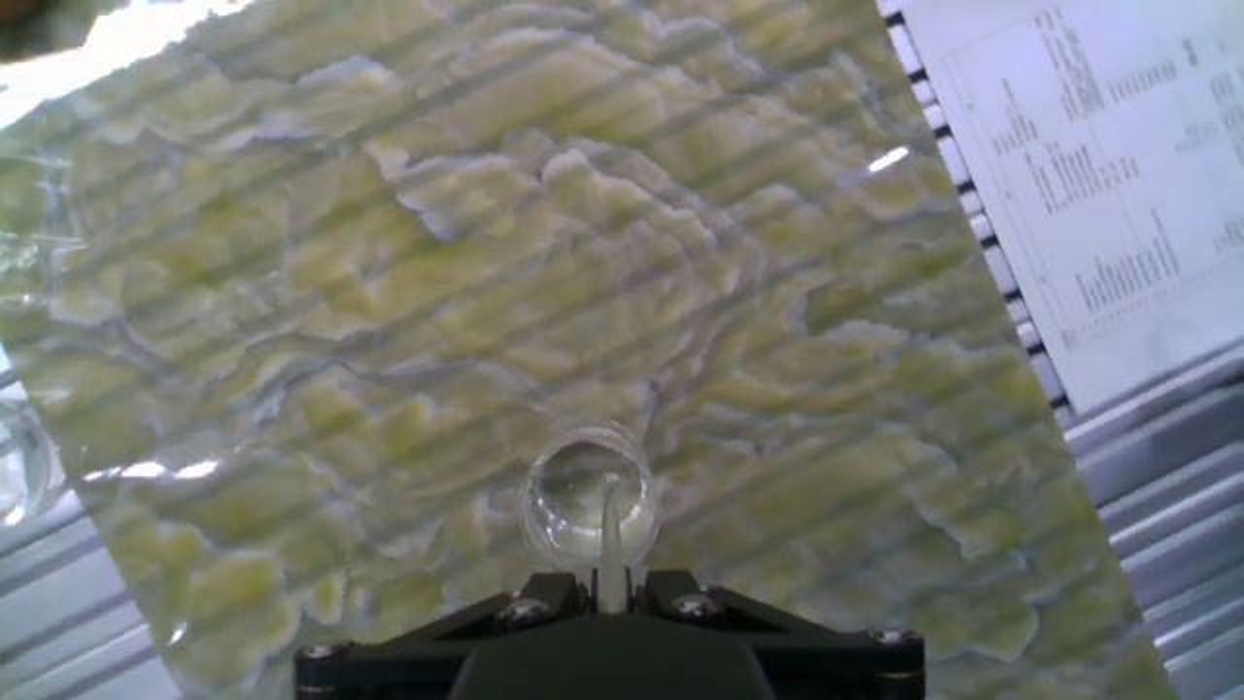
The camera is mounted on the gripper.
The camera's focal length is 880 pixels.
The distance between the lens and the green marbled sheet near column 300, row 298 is 22.2 inches.
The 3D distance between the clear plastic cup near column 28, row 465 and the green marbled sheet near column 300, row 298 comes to 8.1 inches.
